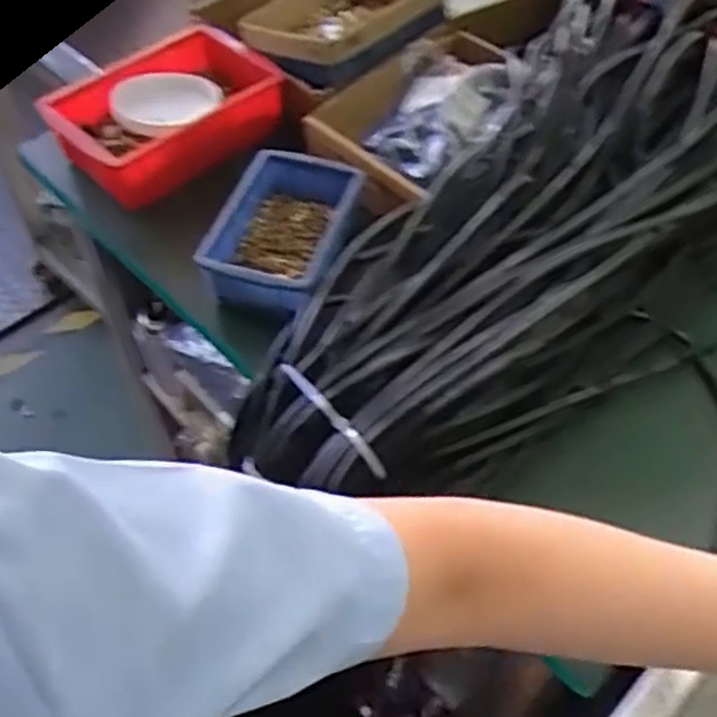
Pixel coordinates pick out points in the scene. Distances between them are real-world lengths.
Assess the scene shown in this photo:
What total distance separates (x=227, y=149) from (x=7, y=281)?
1.154 meters

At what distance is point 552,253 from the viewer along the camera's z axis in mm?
598

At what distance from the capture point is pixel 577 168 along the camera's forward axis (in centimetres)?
65.2

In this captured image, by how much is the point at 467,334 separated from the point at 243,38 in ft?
1.369

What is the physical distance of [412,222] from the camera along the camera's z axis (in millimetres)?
618

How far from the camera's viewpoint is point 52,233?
1.515 metres

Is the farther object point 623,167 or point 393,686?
point 393,686

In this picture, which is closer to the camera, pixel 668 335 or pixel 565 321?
pixel 565 321

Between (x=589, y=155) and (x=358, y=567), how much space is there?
0.484m

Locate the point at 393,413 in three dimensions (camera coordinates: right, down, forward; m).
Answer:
(0.022, 0.036, 0.515)

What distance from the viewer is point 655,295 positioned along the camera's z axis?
611 mm

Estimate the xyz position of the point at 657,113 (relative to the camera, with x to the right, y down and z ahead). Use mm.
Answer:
(267, -218, 707)

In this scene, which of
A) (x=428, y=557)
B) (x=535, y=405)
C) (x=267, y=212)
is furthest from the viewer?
(x=267, y=212)

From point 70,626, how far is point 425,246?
0.446m

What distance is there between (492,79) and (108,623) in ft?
2.120

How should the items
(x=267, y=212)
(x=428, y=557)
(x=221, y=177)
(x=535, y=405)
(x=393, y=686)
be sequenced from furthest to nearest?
1. (x=393, y=686)
2. (x=221, y=177)
3. (x=267, y=212)
4. (x=535, y=405)
5. (x=428, y=557)

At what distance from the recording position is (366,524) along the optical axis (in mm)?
315

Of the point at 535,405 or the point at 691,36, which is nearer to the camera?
the point at 535,405

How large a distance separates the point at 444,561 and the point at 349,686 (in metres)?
0.729

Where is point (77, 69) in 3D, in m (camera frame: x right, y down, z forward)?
(-0.345, -0.355, 0.971)

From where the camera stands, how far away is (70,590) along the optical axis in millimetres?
209

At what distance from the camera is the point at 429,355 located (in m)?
0.536

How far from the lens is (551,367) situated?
542mm
